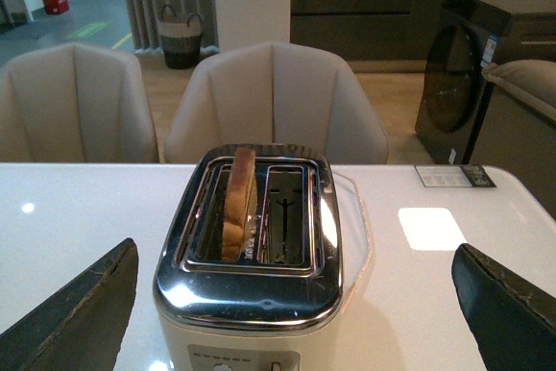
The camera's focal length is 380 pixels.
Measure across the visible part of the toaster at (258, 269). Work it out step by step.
Real size ≈ 14.7 cm
Edges: (157, 269), (342, 269)
Size in pixels = 342 - 157 = 185 px
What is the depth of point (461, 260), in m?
0.10
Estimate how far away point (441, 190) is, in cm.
70.0
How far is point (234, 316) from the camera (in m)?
0.27
